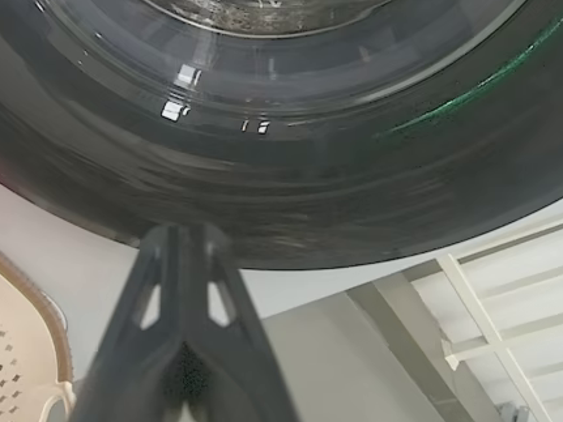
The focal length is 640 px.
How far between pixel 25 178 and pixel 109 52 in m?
0.10

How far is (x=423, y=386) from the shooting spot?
75.55 inches

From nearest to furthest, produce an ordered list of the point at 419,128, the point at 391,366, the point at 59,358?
1. the point at 419,128
2. the point at 59,358
3. the point at 391,366

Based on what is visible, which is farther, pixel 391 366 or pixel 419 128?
pixel 391 366

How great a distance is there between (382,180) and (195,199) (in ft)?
0.39

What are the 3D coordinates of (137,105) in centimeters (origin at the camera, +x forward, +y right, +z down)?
(39.7, -9.1, -6.7)

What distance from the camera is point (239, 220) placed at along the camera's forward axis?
42.3 cm

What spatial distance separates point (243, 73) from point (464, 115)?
0.14 metres

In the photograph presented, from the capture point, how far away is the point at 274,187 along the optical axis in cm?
41.5

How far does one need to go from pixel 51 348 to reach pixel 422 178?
1.078ft

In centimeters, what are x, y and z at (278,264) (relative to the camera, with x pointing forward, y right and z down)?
(44.4, -0.3, 3.7)

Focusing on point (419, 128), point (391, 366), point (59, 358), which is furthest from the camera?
point (391, 366)

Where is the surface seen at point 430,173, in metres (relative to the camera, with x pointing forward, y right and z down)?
(0.404, 0.088, -0.023)

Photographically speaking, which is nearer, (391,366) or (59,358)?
(59,358)

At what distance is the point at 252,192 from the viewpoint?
1.366ft

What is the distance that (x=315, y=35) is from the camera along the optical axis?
0.41 m

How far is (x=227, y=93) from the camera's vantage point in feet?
1.36

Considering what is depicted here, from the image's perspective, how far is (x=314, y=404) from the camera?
1320 millimetres

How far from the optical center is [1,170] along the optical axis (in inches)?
15.62

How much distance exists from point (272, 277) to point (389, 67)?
18.6 centimetres

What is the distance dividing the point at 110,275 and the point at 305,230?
18.4 centimetres

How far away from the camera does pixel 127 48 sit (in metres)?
0.41
